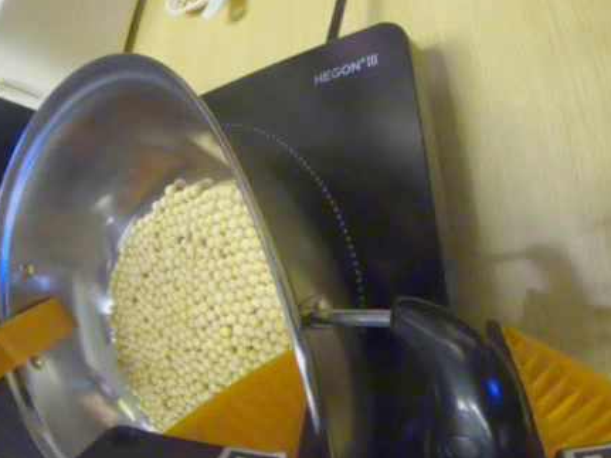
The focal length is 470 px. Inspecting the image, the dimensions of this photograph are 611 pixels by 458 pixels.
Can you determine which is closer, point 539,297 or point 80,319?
point 539,297

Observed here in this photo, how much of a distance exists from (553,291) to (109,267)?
246 mm

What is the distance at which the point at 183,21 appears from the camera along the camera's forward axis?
31.5cm

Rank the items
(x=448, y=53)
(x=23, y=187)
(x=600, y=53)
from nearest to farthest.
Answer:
(x=600, y=53) < (x=448, y=53) < (x=23, y=187)

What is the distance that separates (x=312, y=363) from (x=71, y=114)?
18.3cm

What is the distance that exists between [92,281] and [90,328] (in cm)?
3.5

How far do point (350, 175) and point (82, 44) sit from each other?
1.053 ft

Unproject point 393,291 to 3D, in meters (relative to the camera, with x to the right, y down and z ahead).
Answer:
(0.031, 0.026, 0.161)

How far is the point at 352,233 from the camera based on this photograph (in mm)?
174

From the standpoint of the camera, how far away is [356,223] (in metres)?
0.173

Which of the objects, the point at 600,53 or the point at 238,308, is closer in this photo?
the point at 600,53

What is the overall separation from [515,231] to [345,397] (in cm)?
9.7

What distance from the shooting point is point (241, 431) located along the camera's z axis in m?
0.095

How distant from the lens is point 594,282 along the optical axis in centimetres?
14.0

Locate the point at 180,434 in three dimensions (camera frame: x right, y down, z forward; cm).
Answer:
(-3.1, 5.4, 9.3)

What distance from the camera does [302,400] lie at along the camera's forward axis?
0.109m

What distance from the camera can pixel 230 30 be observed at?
0.900 ft

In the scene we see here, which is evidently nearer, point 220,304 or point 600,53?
point 600,53

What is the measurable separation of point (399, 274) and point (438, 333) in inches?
2.22

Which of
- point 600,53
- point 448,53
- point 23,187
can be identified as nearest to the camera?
point 600,53

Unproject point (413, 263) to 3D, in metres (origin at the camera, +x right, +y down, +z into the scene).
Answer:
(0.037, 0.014, 0.158)

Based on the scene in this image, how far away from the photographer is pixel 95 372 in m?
0.264

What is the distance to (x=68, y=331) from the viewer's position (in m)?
0.265
